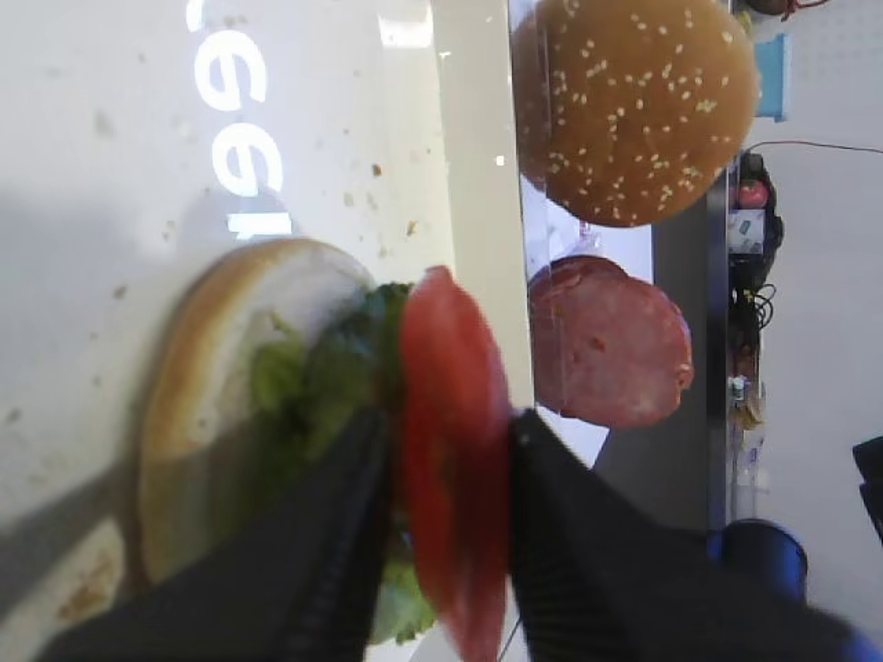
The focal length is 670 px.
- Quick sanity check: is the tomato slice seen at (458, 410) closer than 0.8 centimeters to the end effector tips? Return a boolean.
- False
